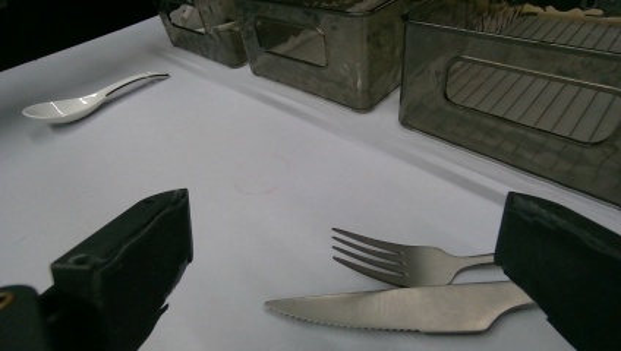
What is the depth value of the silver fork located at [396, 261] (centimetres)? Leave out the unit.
16.1
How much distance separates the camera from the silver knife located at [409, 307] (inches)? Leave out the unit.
5.7
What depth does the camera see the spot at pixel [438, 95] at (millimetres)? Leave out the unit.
200
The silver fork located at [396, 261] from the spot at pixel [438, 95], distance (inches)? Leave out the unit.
4.3
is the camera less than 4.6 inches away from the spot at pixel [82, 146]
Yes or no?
No.
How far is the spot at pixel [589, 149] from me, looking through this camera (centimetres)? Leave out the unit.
15.6
